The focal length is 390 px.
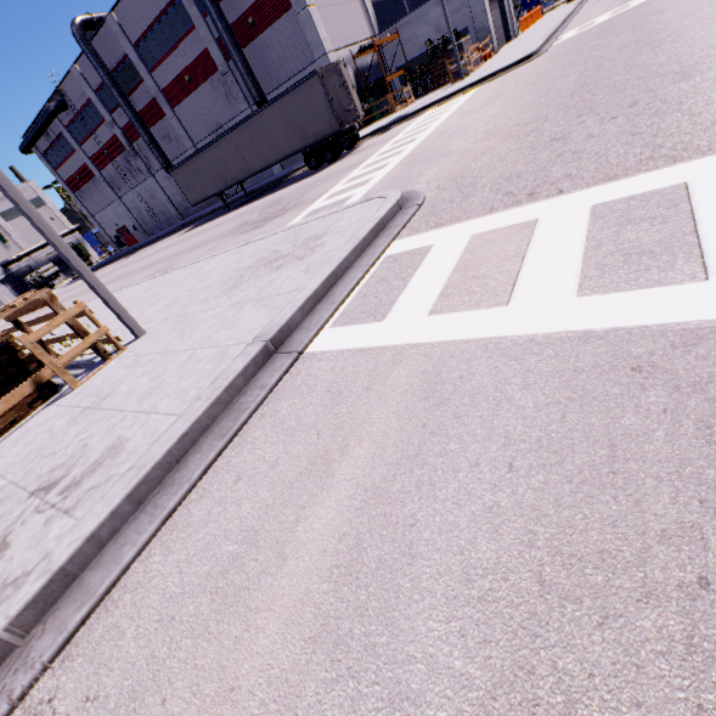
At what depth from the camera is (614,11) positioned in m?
18.5

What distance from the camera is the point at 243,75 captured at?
2713cm

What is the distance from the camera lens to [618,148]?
5.33 metres

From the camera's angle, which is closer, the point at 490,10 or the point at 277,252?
the point at 277,252

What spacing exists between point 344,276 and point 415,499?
4199 millimetres

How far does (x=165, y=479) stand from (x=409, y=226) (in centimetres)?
532

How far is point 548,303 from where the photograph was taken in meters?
3.36

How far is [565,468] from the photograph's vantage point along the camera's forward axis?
214 cm

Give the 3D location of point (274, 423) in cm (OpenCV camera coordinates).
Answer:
(-82, 64, 380)

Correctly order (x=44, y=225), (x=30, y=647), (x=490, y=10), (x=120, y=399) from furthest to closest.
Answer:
(x=490, y=10), (x=44, y=225), (x=120, y=399), (x=30, y=647)

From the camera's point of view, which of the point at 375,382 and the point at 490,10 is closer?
the point at 375,382

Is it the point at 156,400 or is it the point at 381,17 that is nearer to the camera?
the point at 156,400

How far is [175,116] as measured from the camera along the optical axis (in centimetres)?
3401

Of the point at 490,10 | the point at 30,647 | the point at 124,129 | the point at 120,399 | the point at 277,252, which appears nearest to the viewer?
the point at 30,647

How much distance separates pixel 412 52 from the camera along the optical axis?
30.2 meters

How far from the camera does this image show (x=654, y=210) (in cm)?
374

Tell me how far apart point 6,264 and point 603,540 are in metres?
84.5

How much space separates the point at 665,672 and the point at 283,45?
1342 inches

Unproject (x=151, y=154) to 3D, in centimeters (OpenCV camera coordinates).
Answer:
(-2026, -1991, 3853)

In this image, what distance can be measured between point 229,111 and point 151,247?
13062 millimetres

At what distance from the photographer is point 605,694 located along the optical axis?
1411 millimetres

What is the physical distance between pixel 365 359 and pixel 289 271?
11.5 feet

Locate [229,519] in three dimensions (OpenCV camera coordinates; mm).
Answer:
(-999, 1258, 3029)
